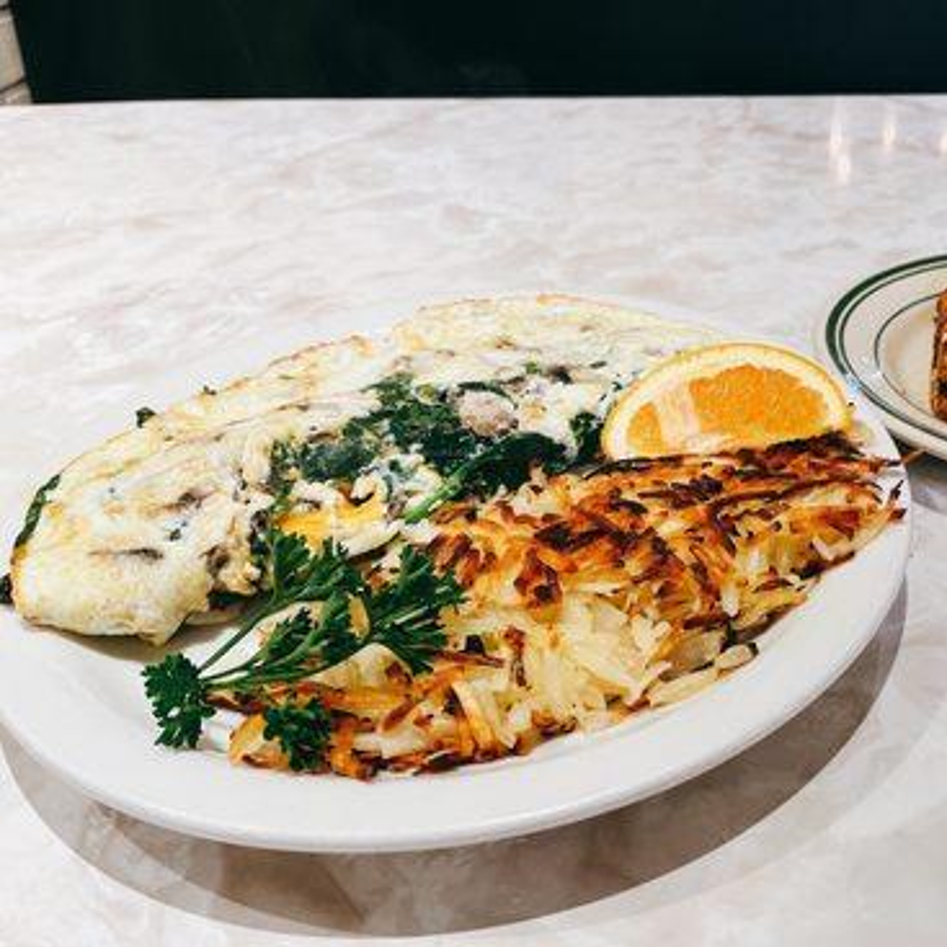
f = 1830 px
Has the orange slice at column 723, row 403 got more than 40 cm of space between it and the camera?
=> yep
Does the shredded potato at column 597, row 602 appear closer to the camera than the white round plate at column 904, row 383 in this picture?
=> yep
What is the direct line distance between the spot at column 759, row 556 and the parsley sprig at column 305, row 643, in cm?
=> Looks like 12.1 cm.
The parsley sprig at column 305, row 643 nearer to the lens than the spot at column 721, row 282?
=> yep
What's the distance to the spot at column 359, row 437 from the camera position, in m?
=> Maybe 0.539 m.
